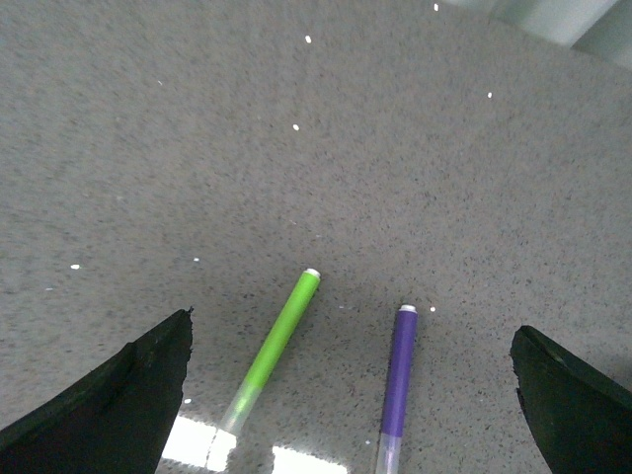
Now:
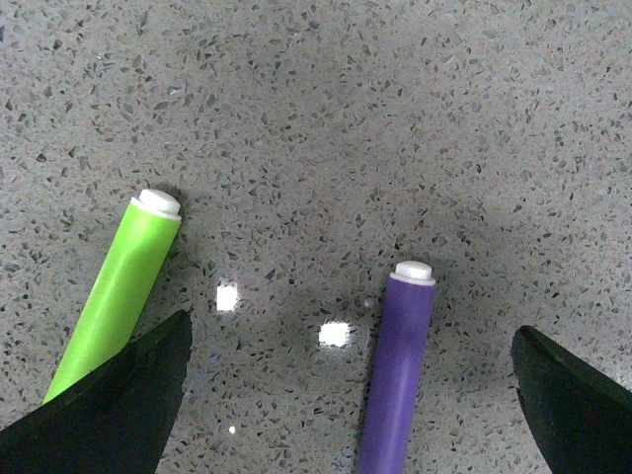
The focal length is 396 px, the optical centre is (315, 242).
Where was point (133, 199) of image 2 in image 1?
[305, 271]
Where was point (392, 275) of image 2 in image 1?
[399, 309]
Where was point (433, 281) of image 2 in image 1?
[416, 313]
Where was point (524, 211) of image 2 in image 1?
[453, 291]
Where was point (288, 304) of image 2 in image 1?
[357, 320]
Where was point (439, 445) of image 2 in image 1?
[422, 393]
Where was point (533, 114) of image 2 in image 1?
[454, 253]
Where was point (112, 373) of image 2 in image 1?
on the gripper
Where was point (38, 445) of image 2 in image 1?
on the gripper
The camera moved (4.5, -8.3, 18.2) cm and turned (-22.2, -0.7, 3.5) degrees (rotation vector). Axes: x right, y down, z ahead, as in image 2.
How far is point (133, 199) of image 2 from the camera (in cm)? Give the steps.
In image 1: (305, 271)
Lens distortion: small
Corrected for the turn = (305, 271) rotated by (22.2, 0.7, -3.5) degrees = (307, 114)
Shift in x = 307 - 133 = 174 px
Pixels from centre = 307 - 315 = -8 px
Depth = (focal length × move right - pixels from centre × move ahead) / shift = (396 × 4.5 - (-8) × 18.2) / 174 = (1782 - (-145.6)) / 174 = 1927.6 / 174 = 11.1 cm
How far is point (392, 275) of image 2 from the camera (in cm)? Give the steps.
In image 1: (399, 309)
Lens distortion: small
Corrected for the turn = (399, 309) rotated by (22.2, 0.7, -3.5) degrees = (404, 148)
Shift in y = 148 - 275 = -127 px
Pixels from centre = 148 - 242 = -94 px
Depth = (focal length × move down - pixels from centre × move ahead) / shift = (396 × (-8.3) - (-94) × 18.2) / (-127) = (-3286.8 - (-1710.8)) / (-127) = -1576 / (-127) = 12.4 cm
